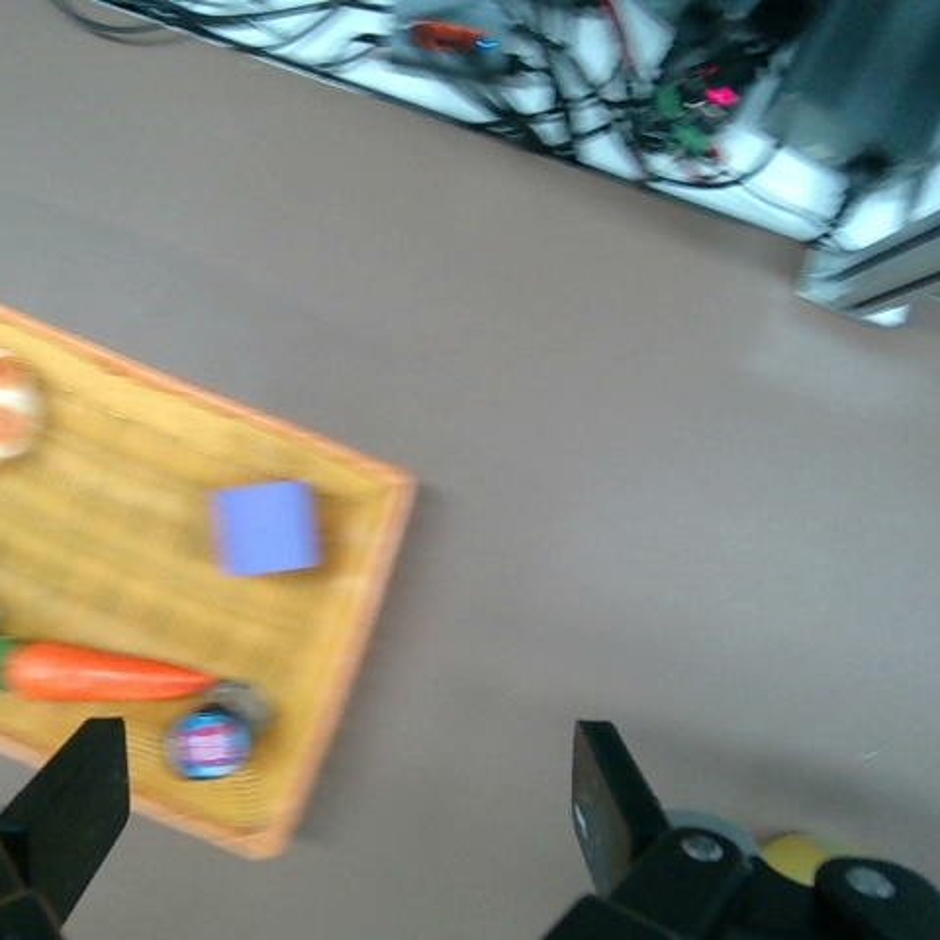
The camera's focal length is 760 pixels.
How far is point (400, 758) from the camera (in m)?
0.584
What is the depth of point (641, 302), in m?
0.600
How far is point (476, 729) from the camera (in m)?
0.587
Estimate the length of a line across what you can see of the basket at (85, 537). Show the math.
Actual size ≈ 28.0 cm
Edge pixels: (3, 750), (158, 373)
Size in the image = √((158 − 3)² + (750 − 373)²) = 408 px
